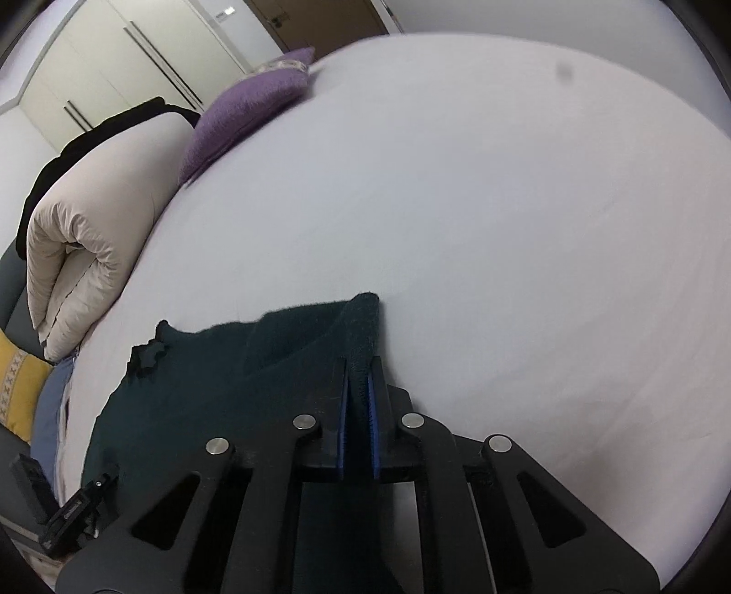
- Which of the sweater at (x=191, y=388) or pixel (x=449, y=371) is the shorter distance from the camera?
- Pixel (x=449, y=371)
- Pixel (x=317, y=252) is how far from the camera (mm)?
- 228 mm
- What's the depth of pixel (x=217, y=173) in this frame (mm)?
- 542 mm
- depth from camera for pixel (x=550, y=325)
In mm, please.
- 118 mm
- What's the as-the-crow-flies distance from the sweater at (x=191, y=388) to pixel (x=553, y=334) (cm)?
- 25.2 cm
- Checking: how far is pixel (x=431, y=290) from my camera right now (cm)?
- 16.1 cm
